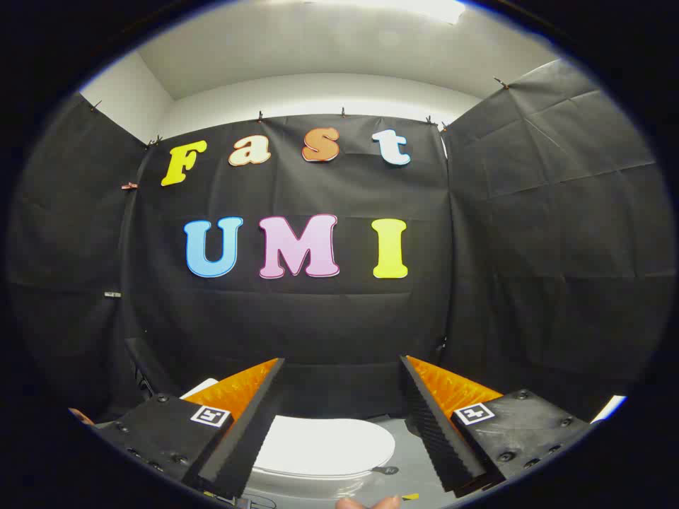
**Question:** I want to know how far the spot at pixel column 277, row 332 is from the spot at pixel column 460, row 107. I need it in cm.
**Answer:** approx. 220.1 centimeters

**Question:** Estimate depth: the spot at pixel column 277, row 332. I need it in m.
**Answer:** approx. 0.980 meters

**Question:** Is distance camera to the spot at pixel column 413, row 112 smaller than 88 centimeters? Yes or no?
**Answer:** no

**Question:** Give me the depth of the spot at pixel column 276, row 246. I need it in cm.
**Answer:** approx. 102.3 centimeters

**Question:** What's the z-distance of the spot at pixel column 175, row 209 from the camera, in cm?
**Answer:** approx. 99.2 centimeters

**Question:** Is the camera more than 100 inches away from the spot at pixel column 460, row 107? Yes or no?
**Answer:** no

